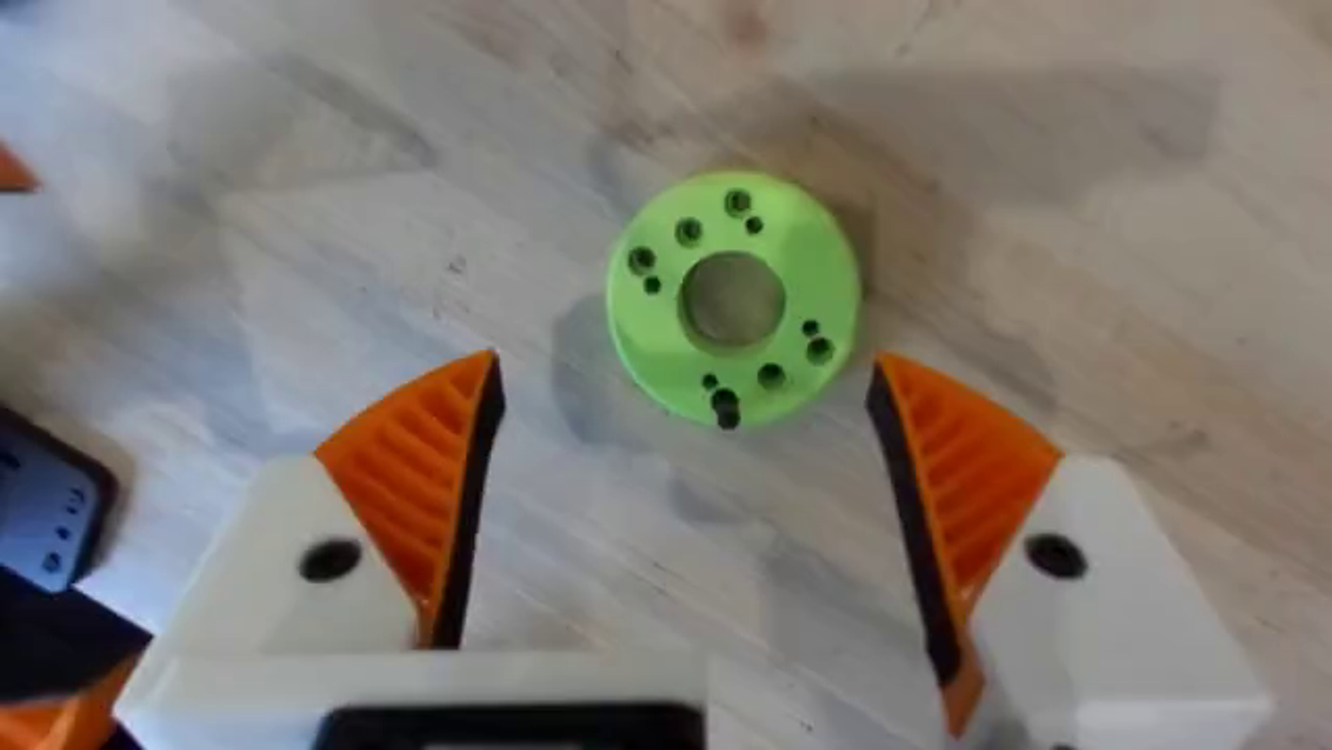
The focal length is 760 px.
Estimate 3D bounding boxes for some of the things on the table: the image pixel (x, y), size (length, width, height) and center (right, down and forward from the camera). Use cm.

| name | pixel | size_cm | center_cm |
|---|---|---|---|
| green round disc | [760, 221] | [8.6, 8.4, 2.1] | [2.4, -2.8, 27.1] |

